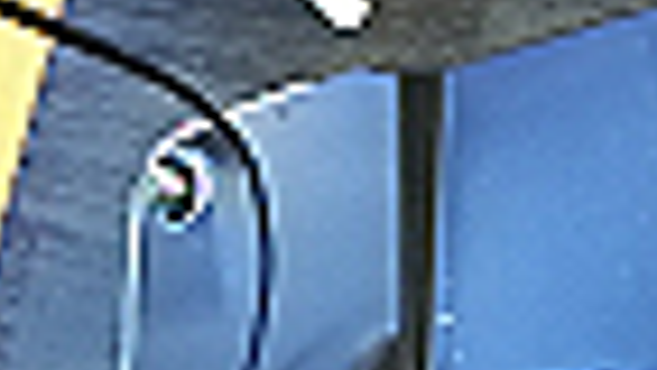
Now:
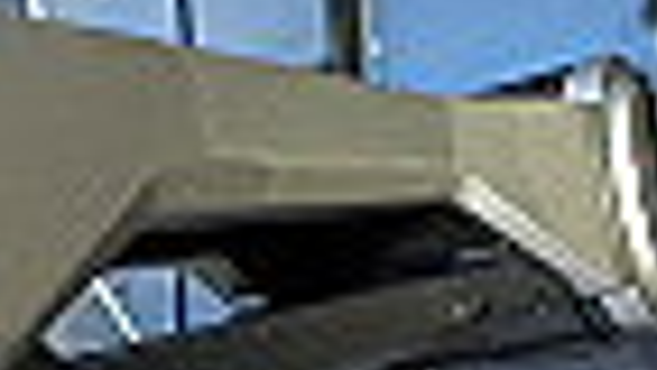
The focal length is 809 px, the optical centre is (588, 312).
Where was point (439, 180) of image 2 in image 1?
out of view
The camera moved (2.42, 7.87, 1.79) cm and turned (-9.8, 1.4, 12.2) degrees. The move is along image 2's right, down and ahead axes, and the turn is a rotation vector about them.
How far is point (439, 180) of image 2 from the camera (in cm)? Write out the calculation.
In image 1: out of view, so can't triangulate
Estimated depth ≈ 24.8 cm
